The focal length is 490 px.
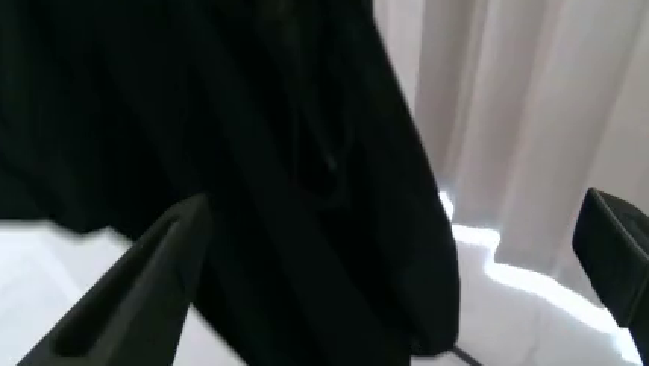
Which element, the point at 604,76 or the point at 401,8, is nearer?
the point at 604,76

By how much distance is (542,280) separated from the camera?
51.69 inches

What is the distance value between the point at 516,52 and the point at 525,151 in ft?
0.797

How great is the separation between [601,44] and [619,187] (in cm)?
31.5

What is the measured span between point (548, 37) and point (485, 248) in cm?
63.3

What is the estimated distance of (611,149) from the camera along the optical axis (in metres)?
1.018

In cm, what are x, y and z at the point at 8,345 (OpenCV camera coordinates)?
(-85.2, 44.0, 134.1)

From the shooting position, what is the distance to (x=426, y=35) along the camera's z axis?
4.083ft

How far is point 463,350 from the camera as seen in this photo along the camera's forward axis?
119.6 cm

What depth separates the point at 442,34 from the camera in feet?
4.029

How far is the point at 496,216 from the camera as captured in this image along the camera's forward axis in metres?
1.402

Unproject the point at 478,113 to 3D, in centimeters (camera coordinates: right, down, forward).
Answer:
(40.6, -18.2, 127.7)

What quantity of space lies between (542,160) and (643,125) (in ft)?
0.837

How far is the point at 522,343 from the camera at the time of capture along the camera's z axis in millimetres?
1193

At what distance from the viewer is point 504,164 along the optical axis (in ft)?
4.252

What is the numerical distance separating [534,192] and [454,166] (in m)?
0.294

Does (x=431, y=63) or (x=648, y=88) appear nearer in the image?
(x=648, y=88)

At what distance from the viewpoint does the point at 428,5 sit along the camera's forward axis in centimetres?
120.3

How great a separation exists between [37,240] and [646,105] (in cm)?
172.7

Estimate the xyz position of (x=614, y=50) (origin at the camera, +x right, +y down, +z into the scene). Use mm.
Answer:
(561, -255, 922)
